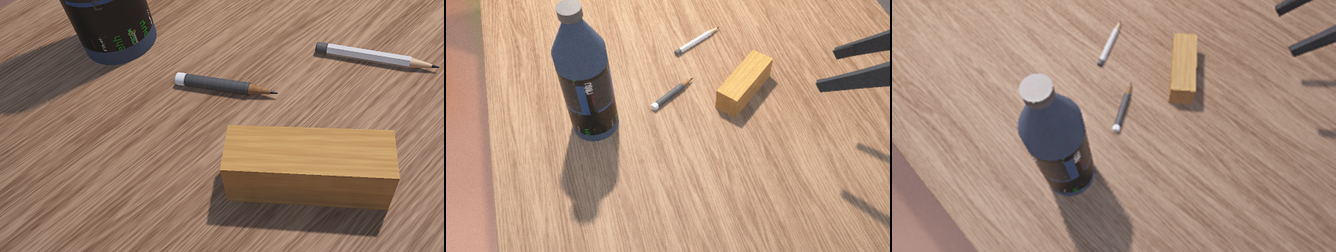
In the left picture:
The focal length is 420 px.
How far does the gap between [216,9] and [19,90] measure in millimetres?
198

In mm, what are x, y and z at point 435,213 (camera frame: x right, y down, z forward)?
(135, 55, 258)

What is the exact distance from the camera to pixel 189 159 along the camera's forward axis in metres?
0.311

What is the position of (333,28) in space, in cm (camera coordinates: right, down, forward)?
(10.1, -8.8, 38.2)

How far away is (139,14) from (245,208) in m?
0.196

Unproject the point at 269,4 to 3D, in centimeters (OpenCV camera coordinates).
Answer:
(4.7, -11.9, 41.7)

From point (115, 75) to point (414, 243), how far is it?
0.275 m

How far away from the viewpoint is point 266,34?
15.30 inches

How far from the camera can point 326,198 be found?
26.3 cm

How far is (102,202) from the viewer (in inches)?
11.73

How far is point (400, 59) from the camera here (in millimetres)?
334

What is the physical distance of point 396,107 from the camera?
0.315m

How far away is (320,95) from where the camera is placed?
33.4cm

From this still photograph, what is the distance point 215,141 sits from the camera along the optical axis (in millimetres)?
318

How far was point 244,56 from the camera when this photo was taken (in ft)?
1.226
